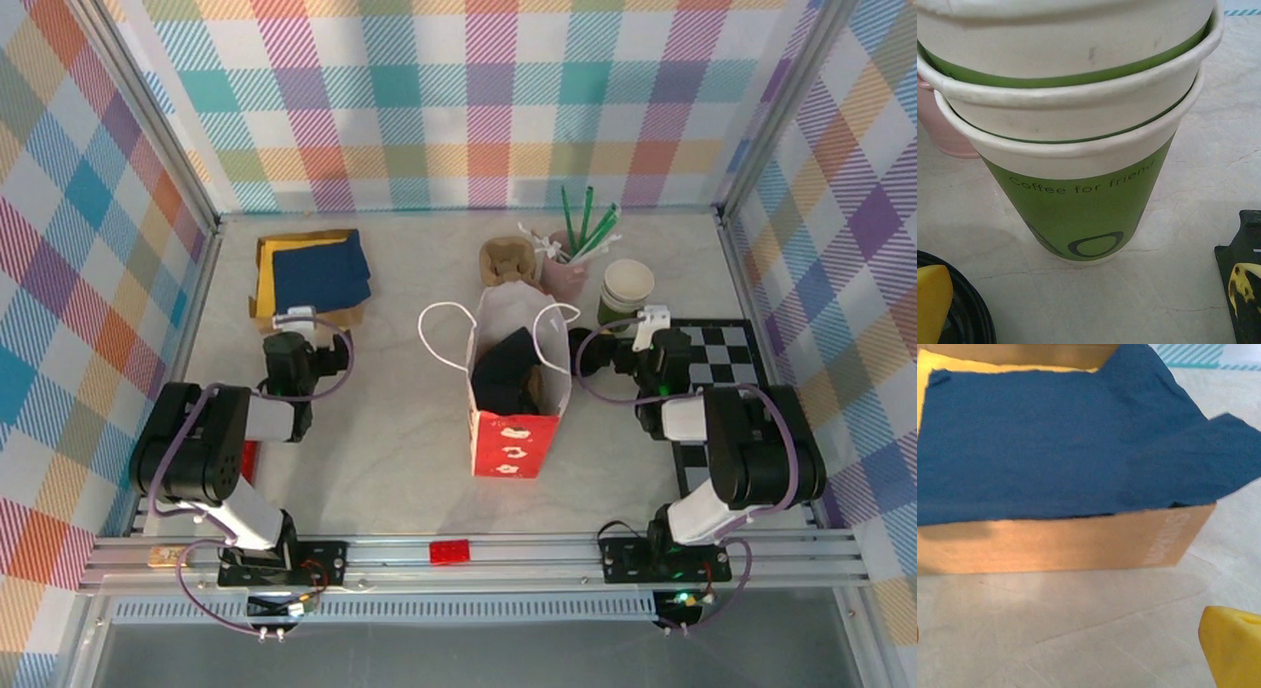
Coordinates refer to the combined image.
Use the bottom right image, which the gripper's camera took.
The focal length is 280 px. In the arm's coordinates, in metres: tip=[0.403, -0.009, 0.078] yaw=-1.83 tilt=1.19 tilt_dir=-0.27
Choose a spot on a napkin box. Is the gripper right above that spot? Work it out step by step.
Napkin box: pixel (1044, 541)
Where the gripper would land: (1053, 670)
Gap right in the picture ≈ -0.005 m
Gap up in the picture ≈ 0.048 m
Picture right, in the arm's axes = (cos(yaw), sin(yaw)) = (cos(-1.83), sin(-1.83)) = (-0.256, -0.967)
Picture up, in the arm's axes = (-sin(yaw), cos(yaw)) = (0.967, -0.256)
Move = gap right * picture right + gap up * picture up = -0.005 * (-0.256, -0.967) + 0.048 * (0.967, -0.256) = (0.048, -0.007) m
New position = tip + move = (0.403, -0.009) + (0.048, -0.007) = (0.451, -0.016) m
Distance to move = sqrt(0.048^2 + (-0.007)^2) = 0.049 m
Lined up (within 0.02 m)? 0.049 >= 0.02, so no
